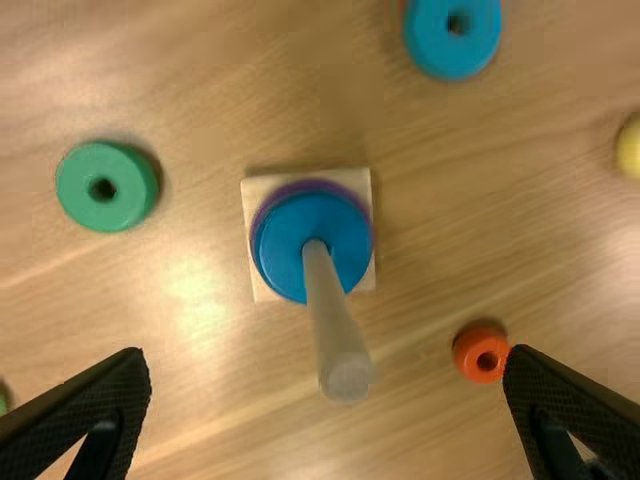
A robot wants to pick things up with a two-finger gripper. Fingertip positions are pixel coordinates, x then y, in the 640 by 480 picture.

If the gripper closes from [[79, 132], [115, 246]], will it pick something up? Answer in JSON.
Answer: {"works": true}

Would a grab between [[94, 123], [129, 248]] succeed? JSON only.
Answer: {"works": true}

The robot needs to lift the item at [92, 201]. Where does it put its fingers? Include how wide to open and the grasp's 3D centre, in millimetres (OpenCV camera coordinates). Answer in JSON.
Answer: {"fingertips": [[94, 128], [132, 243]], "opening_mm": 77, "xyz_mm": [-136, -32, 252]}

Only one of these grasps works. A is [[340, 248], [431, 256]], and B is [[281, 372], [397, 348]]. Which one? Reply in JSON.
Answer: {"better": "B", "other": "finger_hits_object"}

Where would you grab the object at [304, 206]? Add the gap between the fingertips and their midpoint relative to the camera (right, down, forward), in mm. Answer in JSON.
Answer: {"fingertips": [[277, 311], [386, 297]], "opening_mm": 38, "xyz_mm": [3, 23, 134]}

